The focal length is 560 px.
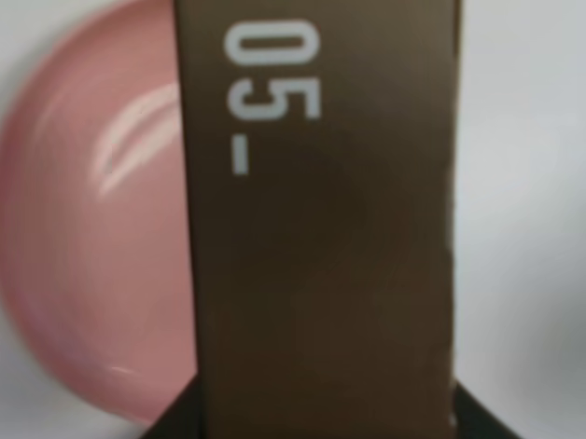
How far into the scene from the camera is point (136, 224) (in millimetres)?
260

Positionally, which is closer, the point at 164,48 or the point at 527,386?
the point at 164,48

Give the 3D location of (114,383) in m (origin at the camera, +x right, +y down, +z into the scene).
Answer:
(-0.081, 0.075, 0.260)

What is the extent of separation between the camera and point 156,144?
261 millimetres

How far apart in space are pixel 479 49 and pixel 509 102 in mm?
34

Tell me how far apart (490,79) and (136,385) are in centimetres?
24.1

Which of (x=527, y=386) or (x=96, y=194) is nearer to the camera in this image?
(x=96, y=194)

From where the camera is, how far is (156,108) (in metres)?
0.262

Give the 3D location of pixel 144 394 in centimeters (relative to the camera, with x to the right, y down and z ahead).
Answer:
(-6.8, 8.0, 26.0)

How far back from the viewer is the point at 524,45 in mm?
314

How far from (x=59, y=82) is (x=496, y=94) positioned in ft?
0.731

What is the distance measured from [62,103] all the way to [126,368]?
0.123 meters

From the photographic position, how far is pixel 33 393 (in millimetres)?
258

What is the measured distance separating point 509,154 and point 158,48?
19.3cm

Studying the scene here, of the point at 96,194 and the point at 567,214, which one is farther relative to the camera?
the point at 567,214

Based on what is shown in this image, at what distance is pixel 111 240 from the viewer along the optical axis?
0.259m

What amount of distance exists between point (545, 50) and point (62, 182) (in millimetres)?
262

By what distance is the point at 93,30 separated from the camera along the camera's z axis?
25.4cm

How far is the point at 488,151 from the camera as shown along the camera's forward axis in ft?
1.023

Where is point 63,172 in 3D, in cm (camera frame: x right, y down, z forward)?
(-10.2, -2.1, 25.5)

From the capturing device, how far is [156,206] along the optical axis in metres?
0.261
